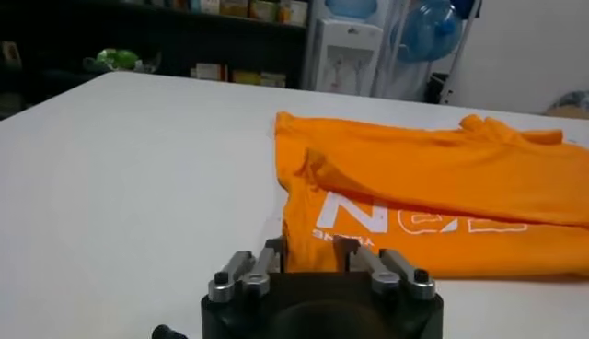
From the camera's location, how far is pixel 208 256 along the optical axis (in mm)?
213

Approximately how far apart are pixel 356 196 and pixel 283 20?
1497 millimetres

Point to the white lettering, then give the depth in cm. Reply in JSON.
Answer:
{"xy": [355, 216], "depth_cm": 26.8}

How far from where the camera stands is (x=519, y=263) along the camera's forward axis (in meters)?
0.231

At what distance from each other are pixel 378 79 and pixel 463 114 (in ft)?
4.534

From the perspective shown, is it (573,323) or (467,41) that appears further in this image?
(467,41)

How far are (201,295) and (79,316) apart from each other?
0.210 feet

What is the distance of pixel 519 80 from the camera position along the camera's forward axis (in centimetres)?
191.6

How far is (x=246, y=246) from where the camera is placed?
0.226 m

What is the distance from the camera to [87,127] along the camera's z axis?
0.364 metres

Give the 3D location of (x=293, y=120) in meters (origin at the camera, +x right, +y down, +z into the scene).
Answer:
(-0.002, -0.078, 0.439)

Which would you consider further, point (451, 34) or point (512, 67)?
point (512, 67)

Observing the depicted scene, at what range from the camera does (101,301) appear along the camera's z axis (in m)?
0.175

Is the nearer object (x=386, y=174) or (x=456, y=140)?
(x=386, y=174)

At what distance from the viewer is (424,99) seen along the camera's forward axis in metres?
1.886

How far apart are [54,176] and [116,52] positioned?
5.241 feet

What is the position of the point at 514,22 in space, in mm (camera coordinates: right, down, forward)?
(1283, -882, 1752)

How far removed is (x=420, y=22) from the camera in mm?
1423
